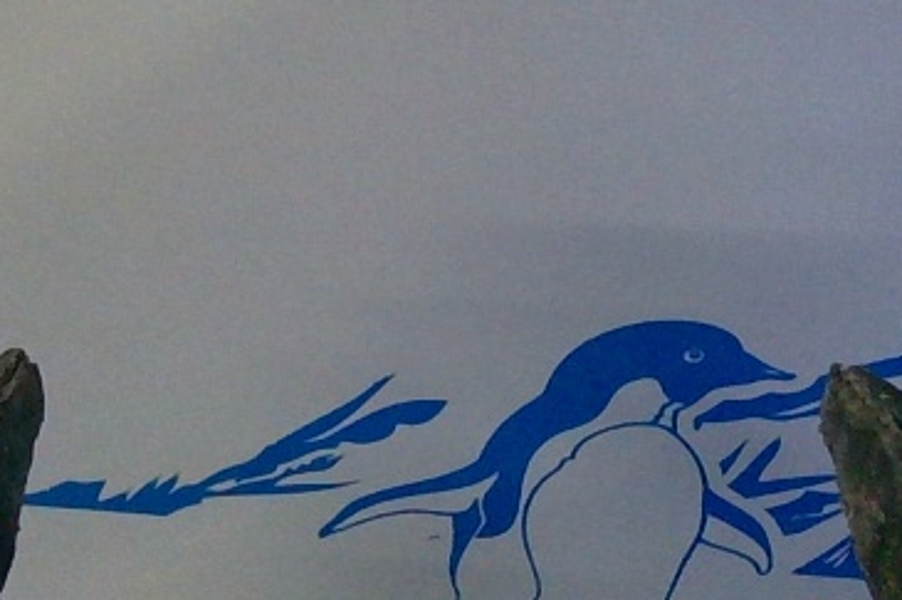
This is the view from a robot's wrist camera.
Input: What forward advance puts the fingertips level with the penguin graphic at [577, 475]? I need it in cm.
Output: 9.6 centimetres
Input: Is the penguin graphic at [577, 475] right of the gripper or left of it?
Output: right
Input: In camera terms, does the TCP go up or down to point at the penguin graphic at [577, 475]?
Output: down
